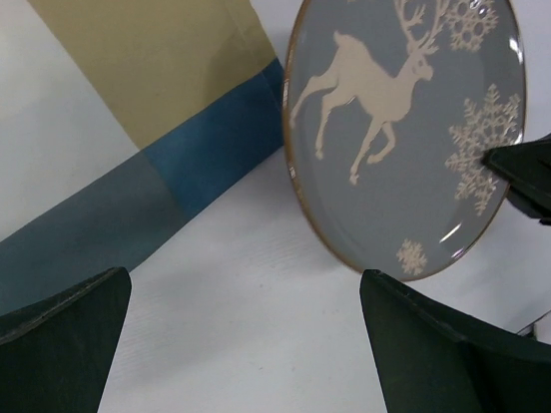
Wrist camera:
Question: How far ahead along the tool axis is the grey snowflake plate @ (406,75) from the TCP in meters? No need to be exact. Leave out the unit.
Answer: 0.14

Question: Tell me whether the grey snowflake plate @ (406,75) is left or right of the end effector.
Answer: right

